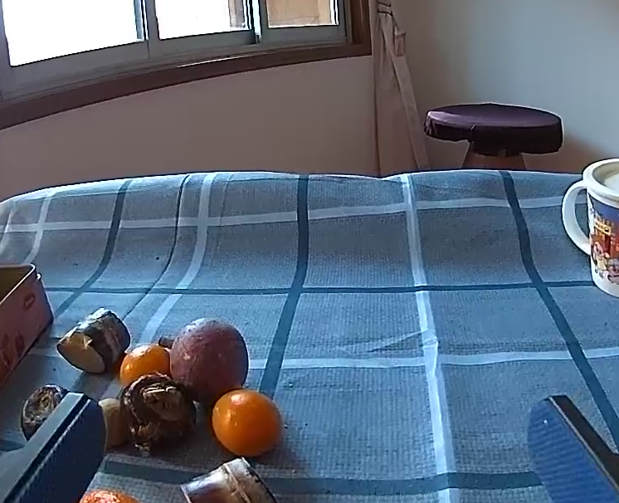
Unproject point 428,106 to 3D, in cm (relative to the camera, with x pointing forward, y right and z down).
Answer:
(262.8, 64.3, -78.3)

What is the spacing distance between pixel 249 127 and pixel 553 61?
4.966ft

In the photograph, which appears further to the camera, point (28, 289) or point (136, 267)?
point (136, 267)

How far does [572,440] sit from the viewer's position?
0.088m

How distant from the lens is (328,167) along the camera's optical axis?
2305 millimetres

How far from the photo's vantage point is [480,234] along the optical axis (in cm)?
45.7

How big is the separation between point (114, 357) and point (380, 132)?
2355 millimetres

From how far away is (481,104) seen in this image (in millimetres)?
2317

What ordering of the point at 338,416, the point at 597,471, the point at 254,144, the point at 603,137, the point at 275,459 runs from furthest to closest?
the point at 603,137
the point at 254,144
the point at 338,416
the point at 275,459
the point at 597,471

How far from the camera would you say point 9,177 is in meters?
1.179

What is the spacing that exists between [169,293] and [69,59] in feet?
3.970

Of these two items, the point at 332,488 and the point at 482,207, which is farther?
the point at 482,207

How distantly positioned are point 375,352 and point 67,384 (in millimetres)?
219

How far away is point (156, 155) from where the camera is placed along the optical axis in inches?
61.43

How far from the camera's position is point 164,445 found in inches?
10.63

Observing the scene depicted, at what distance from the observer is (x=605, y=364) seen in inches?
11.71

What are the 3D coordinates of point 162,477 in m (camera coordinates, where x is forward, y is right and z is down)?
(0.247, -0.079, 0.122)

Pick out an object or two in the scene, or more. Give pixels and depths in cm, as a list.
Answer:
- stool (493, 132): 193.4 cm
